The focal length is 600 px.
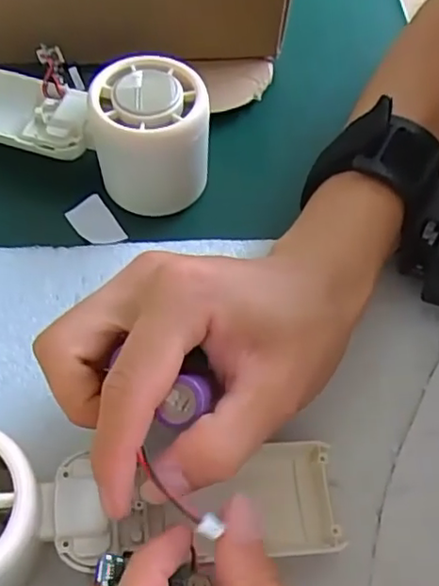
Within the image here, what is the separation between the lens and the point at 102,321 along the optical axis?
0.200 meters

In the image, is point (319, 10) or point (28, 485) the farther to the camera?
point (319, 10)

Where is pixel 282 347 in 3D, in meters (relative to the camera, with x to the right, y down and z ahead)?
(0.021, 0.018, 0.200)

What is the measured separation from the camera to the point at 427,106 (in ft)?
0.956

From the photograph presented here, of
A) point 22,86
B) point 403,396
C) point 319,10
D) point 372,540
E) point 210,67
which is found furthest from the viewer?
point 319,10

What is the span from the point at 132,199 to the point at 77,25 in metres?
0.115

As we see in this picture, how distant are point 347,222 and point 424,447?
0.329ft

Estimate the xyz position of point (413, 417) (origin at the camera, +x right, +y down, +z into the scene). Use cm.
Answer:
(8.5, 5.5, 26.0)

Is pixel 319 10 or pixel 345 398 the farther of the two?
pixel 319 10

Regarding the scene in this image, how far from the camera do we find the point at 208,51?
379mm

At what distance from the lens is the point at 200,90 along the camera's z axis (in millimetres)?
289

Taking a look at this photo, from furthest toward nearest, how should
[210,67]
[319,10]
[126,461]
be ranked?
[319,10]
[210,67]
[126,461]

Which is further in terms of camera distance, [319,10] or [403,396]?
[319,10]

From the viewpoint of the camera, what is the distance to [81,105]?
309mm

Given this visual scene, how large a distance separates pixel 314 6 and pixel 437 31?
13.5 centimetres

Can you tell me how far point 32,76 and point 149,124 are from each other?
3.71 inches

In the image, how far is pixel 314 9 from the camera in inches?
16.59

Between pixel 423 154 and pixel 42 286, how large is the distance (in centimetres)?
18.2

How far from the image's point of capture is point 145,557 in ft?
0.563

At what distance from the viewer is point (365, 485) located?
0.799 ft

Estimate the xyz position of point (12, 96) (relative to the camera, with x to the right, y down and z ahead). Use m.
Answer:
(-0.111, -0.103, 0.336)

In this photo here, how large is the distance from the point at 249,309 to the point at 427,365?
120mm

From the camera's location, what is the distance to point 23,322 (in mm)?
271
